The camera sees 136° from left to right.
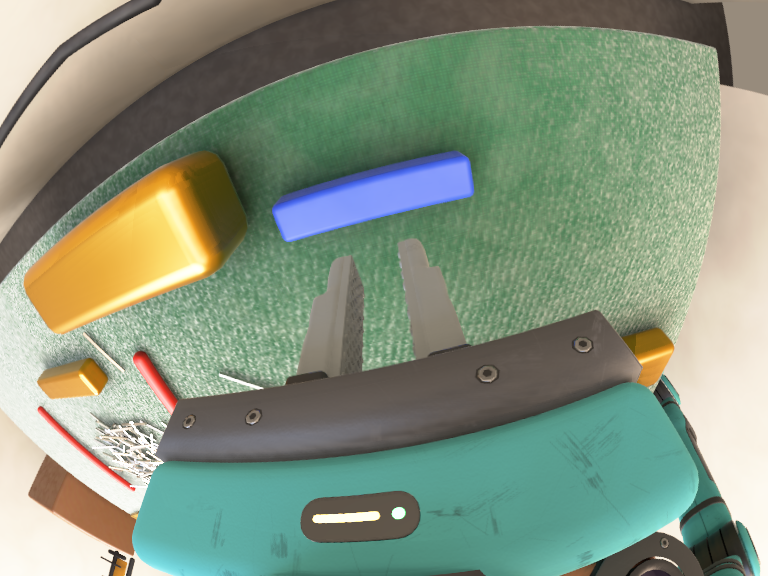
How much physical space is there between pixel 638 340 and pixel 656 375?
70mm

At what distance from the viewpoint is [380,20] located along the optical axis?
2.240 feet

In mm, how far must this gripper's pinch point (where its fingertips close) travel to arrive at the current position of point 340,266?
21

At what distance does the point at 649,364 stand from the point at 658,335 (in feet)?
0.149

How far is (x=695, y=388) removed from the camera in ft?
2.785

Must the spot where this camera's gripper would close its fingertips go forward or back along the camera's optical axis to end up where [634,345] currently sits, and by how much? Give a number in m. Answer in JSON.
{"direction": "forward", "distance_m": 0.158}

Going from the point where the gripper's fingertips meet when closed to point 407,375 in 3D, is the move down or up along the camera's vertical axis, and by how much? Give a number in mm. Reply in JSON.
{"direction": "down", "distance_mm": 28}

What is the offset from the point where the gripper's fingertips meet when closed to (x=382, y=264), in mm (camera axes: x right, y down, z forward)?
(1, -9, 117)

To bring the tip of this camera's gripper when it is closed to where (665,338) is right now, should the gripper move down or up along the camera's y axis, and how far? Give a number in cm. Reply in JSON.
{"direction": "down", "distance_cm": 7.6}

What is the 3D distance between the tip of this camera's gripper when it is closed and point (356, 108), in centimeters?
12.5

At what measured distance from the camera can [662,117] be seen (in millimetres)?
191

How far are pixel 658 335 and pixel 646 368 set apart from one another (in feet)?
0.163

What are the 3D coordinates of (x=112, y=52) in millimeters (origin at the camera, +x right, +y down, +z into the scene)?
(-549, -476, 359)

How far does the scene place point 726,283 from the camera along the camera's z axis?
2.135 ft

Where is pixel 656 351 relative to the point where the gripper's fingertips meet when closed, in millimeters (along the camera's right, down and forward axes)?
(339, 89, 142)

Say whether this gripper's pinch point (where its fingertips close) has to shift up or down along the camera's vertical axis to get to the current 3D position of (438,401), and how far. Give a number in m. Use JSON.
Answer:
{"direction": "down", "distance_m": 0.031}

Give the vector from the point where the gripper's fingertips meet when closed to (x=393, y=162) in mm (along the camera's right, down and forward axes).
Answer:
(9, -81, 71)

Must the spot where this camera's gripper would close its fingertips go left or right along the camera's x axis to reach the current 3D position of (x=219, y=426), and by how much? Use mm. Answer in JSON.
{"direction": "left", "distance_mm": 36}

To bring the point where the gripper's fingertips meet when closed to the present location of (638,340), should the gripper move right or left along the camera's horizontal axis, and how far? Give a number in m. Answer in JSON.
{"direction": "right", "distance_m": 0.321}

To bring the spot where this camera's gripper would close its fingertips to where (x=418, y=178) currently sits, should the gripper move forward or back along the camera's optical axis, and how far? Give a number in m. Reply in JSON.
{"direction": "forward", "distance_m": 0.049}
